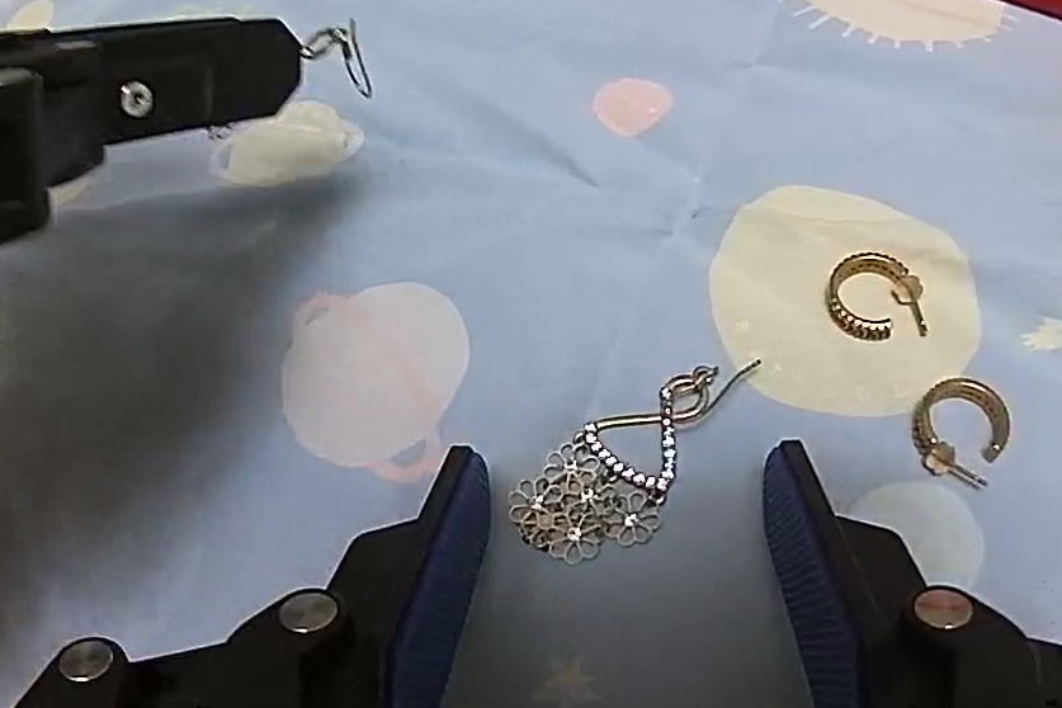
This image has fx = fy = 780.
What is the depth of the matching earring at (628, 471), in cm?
13.7
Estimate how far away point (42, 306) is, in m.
0.172
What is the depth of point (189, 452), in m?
0.142
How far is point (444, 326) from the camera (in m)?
0.153
